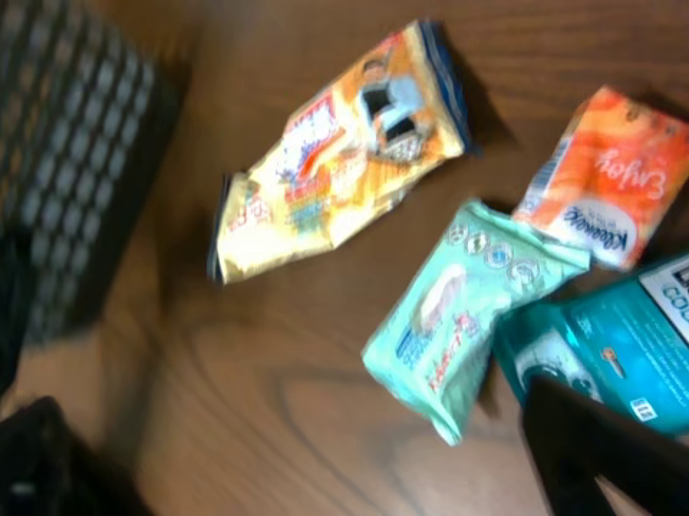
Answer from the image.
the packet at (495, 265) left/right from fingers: Right: 4 inches.
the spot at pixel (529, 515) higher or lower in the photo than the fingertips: Lower.
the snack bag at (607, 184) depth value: 8 inches.
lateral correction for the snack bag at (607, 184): Right.
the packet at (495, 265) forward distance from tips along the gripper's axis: 5 inches.
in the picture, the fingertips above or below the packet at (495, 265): Below.
